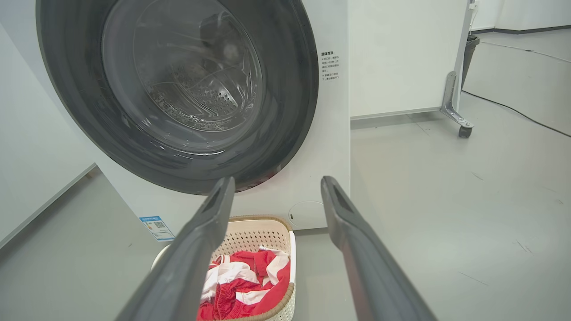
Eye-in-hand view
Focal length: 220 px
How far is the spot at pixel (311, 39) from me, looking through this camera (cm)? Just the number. 34.4
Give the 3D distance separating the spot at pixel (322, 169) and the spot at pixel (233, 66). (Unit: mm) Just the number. 287
